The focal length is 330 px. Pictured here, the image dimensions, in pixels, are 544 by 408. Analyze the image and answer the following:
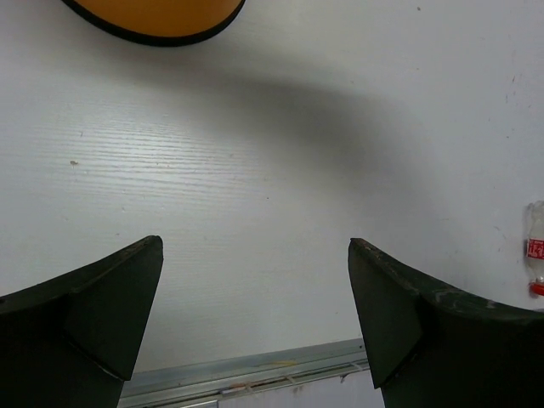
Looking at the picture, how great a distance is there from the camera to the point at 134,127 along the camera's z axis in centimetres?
34.0

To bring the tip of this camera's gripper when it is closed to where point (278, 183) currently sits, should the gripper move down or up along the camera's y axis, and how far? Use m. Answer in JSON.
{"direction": "up", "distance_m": 0.045}

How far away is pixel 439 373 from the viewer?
71 millimetres

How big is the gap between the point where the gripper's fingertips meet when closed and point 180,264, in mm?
222

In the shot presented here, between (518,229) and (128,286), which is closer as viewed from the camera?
(128,286)

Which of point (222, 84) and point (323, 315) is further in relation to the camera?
point (323, 315)

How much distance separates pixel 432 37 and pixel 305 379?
526 mm

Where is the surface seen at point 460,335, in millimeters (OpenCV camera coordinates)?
(37, 24, 62)

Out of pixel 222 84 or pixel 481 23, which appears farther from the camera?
pixel 481 23

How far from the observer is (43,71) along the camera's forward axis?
31.1 centimetres

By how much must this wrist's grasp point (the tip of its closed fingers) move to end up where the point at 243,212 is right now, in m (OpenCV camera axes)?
(-0.020, -0.010, 0.230)

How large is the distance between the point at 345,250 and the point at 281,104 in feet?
0.65

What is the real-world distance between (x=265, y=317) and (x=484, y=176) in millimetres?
430

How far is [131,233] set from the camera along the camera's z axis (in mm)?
333

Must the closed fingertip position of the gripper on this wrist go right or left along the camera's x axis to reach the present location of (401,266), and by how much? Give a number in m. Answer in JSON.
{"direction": "right", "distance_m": 0.048}

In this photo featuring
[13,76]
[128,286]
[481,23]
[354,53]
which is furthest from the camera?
[481,23]

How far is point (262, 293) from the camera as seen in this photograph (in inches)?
15.07

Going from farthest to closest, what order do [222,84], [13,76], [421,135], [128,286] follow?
1. [421,135]
2. [222,84]
3. [13,76]
4. [128,286]

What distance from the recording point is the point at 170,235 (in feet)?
1.14

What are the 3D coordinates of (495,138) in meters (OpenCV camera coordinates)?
(0.387, -0.117, 0.557)

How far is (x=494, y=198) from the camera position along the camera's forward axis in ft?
1.80

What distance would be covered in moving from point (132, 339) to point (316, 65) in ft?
1.32

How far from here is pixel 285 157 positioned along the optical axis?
0.40 metres

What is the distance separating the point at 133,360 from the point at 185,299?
0.778ft

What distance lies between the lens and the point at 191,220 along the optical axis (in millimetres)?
357

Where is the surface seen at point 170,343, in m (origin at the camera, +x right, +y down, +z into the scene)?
(-0.098, 0.141, 0.342)

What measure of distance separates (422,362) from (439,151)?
19.55 inches
